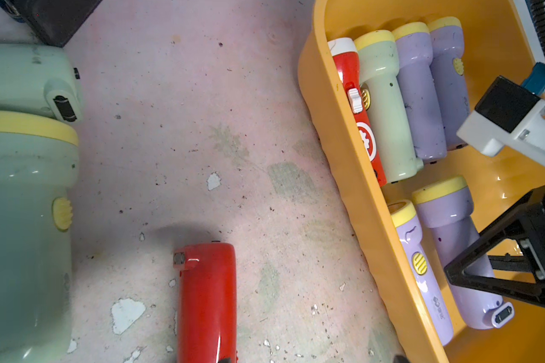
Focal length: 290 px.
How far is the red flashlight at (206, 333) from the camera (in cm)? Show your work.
Real span ≈ 3.5 cm
Edge pixels: (177, 333), (236, 335)
Span in pixels = √((236 − 177)² + (335 − 333)²) = 59 px
Distance = focal length × real span ÷ span in pixels = 290 × 3.5 ÷ 59 = 17.2 cm
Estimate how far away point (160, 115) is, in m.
0.209
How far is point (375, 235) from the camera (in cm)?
21.8
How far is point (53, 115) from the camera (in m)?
0.166
